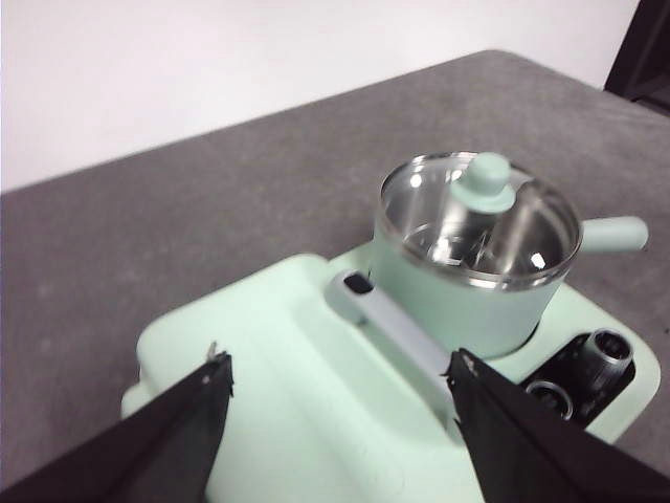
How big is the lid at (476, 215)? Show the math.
True size ≈ 15.5 cm
Edge pixels: (383, 185), (576, 249)
Apparent size = √((576 - 383)² + (249 - 185)²) = 203 px
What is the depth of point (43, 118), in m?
0.581
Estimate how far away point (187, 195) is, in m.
0.611
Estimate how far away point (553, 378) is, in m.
0.365
